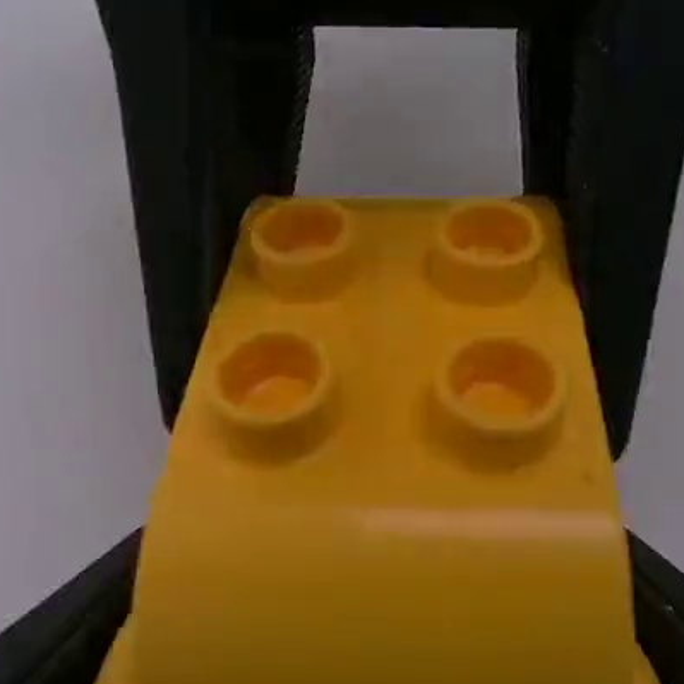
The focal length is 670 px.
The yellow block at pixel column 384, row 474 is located 5 centimetres from the end effector's fingertips.
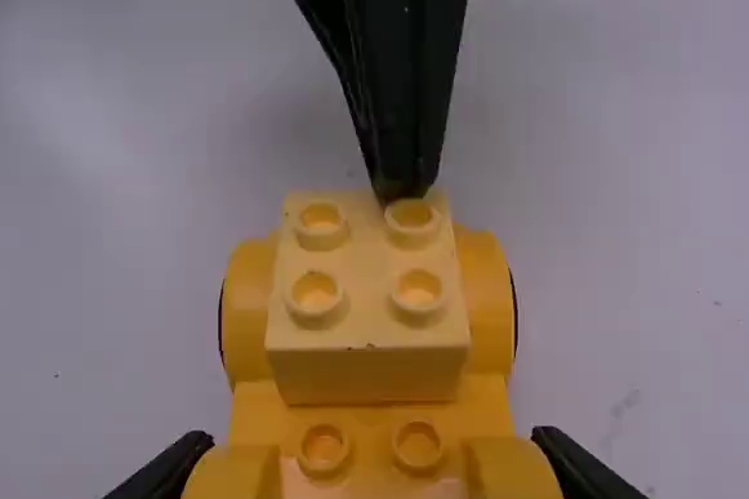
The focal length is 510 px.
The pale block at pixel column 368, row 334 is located 3 centimetres from the end effector's fingertips.
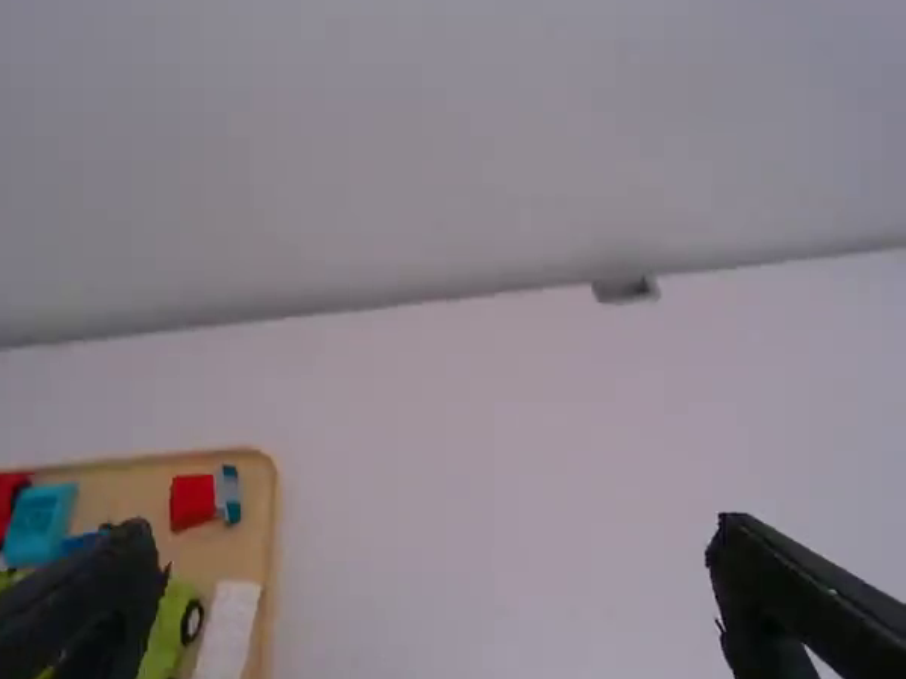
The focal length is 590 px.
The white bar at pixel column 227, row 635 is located 37 centimetres from the end effector's fingertips.
